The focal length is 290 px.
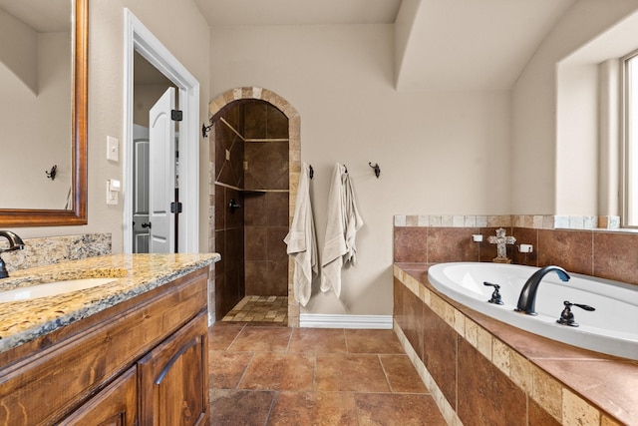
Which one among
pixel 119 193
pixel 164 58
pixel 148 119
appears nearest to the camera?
pixel 119 193

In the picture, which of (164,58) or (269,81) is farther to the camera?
(269,81)

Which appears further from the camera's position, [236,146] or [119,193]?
[236,146]

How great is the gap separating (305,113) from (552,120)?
1.80 metres

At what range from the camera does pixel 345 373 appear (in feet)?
5.89

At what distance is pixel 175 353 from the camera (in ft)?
3.05

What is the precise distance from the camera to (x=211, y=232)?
252 cm

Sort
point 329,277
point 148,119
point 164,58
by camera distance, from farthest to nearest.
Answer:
point 148,119, point 329,277, point 164,58

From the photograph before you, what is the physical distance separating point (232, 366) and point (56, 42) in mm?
1850

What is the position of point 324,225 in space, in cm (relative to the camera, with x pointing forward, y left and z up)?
(253, -5, -11)

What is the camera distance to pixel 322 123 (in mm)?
2516

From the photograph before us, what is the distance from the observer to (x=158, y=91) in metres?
3.15

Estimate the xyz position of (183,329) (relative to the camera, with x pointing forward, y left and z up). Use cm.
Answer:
(99, 45, -39)

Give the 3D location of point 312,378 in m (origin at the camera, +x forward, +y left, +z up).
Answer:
(1.74, 0.04, -0.98)

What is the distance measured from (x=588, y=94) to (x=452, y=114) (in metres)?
0.85

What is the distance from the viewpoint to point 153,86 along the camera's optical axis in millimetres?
3133

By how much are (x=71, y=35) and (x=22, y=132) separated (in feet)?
1.58

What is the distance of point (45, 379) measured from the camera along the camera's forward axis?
0.49m

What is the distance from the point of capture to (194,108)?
7.70ft

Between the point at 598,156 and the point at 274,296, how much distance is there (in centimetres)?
317

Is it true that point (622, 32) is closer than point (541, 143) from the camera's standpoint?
Yes

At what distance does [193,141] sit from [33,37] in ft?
4.28

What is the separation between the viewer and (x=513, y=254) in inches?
94.3
